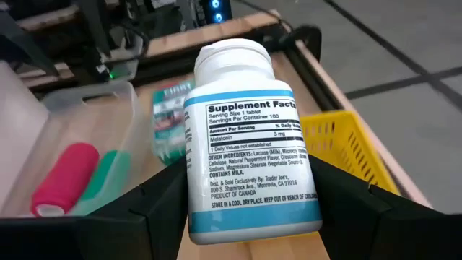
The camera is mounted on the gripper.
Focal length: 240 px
**Question:** If one person said the red roll is left of the white bottle seen at column 254, row 196 and another said the white bottle seen at column 254, row 196 is left of the red roll, which claim would be wrong, the first claim or the second claim?
**Answer:** the second claim

**Question:** If the photo were cut along a vertical line running between the red roll and the white bottle seen at column 254, row 196, which piece would hold the white bottle seen at column 254, row 196, the right or left one?
**Answer:** right

**Question:** If a second camera were placed far out along the first camera's view direction, facing back at it, which object would it see as more distant, the white bottle seen at column 254, row 196 or the red roll?
**Answer:** the white bottle

